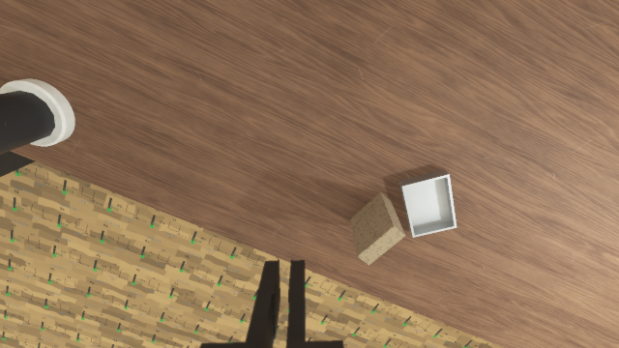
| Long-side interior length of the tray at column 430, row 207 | 0.087 m |
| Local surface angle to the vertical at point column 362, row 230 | 0° |
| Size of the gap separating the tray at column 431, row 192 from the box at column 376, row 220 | 0.018 m |
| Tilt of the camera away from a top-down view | 25° |
